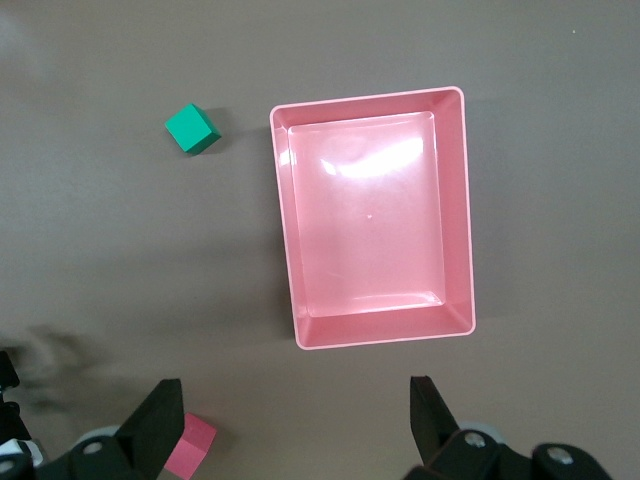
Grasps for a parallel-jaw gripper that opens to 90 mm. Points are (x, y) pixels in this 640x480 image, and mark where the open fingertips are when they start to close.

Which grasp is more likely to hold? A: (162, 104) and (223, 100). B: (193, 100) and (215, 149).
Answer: B

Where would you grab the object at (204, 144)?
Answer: [[174, 108], [216, 152]]

